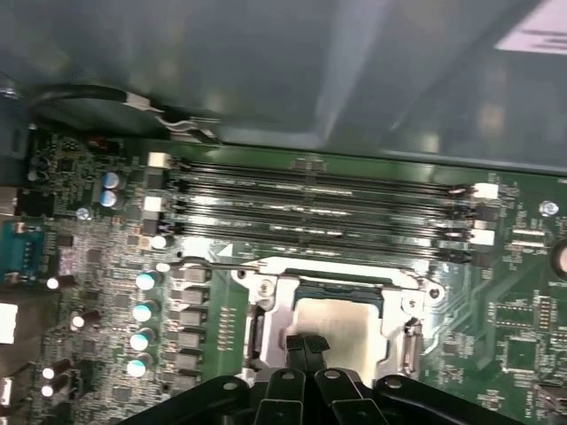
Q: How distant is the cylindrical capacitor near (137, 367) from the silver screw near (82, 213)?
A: 80 millimeters
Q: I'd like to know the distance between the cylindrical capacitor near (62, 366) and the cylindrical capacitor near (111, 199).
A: 84 millimeters
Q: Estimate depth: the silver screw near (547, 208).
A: 171 millimeters
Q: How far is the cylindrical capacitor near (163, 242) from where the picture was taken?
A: 169 millimeters
